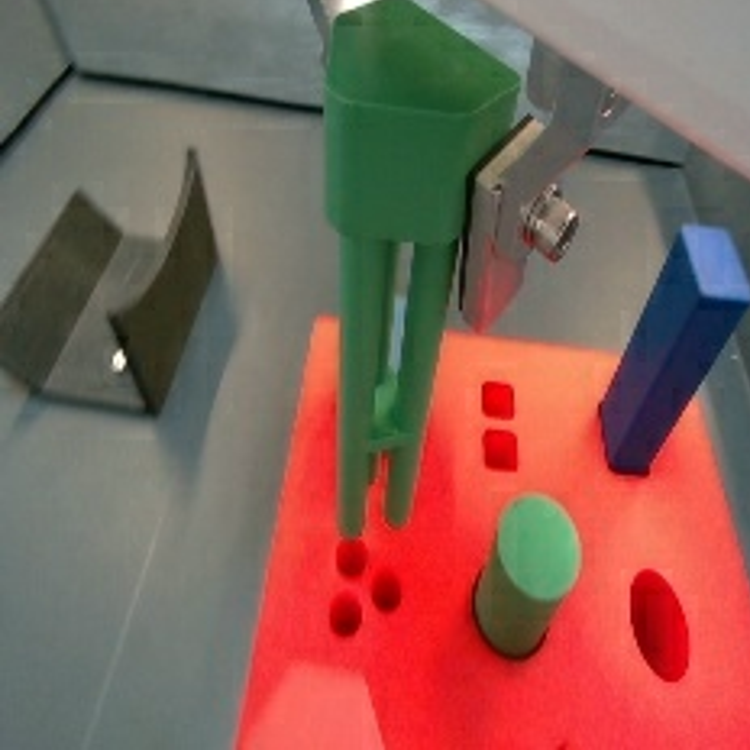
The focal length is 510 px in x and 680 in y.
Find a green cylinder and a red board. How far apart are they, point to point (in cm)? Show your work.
Green cylinder: at (531, 564), depth ≈ 18.9 cm
Red board: at (661, 641), depth ≈ 24.5 cm
Difference across the image ≈ 9.2 cm
Depth difference = 24.5 − 18.9 = 5.6 cm
Total distance = √(difference across the image² + depth difference²) = √(9.2² + 5.6²) = 10.8 cm
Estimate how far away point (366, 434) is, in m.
0.174
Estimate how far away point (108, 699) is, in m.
0.246
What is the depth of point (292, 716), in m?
0.114
